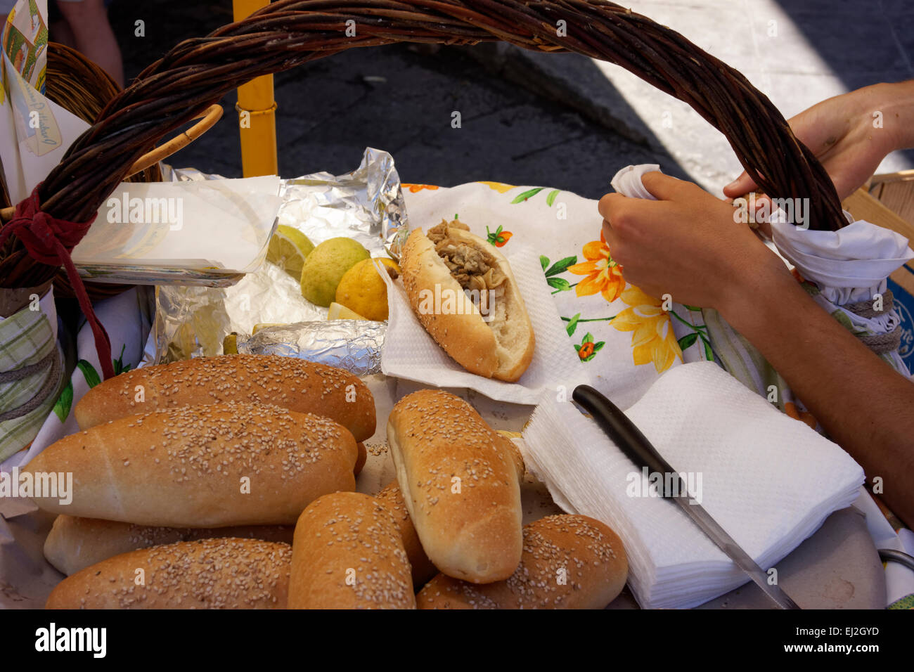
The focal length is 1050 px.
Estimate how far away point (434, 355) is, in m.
0.736
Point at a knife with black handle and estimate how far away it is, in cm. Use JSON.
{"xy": [677, 495], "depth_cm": 57.6}
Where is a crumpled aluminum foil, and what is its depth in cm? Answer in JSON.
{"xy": [268, 285], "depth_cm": 80.4}
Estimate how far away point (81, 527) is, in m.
0.543
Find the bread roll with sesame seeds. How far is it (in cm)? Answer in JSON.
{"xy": [201, 465], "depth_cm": 53.2}
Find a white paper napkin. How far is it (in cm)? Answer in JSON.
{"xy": [709, 447], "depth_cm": 61.2}
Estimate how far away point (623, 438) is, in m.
0.604
